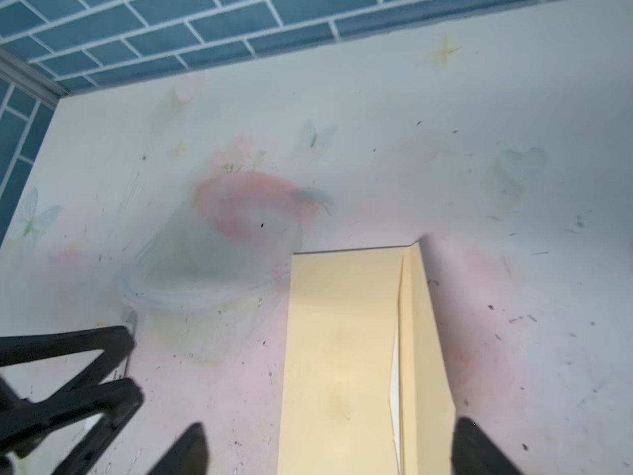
- Does the envelope appear on the right-hand side relative to the gripper?
- Yes.
- How far ahead of the fingertips, in the direction they point, is the envelope (centimeters)?
- The envelope: 12.1 centimeters.
